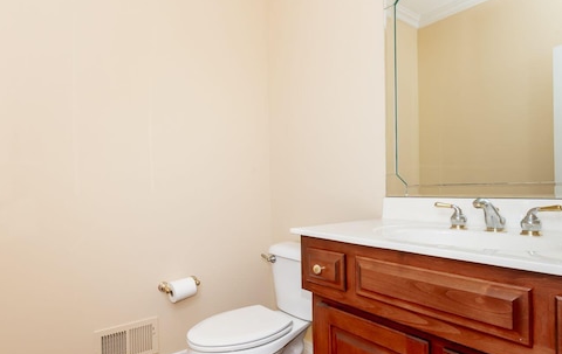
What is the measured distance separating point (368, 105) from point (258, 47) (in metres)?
0.92

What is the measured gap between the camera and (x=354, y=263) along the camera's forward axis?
1.01 metres

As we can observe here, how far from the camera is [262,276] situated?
83.8 inches

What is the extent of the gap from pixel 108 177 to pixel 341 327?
1.25m

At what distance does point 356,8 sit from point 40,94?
1.47 metres

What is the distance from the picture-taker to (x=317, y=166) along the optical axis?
1.84m

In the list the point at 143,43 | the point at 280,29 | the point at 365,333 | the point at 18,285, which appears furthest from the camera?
the point at 280,29

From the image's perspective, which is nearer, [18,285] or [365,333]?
[365,333]

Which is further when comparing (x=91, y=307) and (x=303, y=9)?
(x=303, y=9)

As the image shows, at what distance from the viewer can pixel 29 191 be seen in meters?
1.42

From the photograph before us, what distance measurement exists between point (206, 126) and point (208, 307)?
1.03m

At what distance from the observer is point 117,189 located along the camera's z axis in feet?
5.35

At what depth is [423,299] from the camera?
0.83 metres

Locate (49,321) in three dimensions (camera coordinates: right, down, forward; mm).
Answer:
(-1019, 640, 1434)

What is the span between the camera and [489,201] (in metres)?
1.18

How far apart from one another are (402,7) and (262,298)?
173 centimetres

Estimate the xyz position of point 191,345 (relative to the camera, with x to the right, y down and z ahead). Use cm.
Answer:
(-36, 68, 133)

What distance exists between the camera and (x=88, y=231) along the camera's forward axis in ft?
5.09

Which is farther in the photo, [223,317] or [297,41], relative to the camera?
[297,41]

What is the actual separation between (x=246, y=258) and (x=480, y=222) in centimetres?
129

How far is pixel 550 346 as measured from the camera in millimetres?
637

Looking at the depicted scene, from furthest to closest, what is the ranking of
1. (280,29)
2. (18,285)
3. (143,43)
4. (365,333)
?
(280,29) → (143,43) → (18,285) → (365,333)

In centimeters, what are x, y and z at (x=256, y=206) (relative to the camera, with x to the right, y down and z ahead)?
(-15, 19, 211)
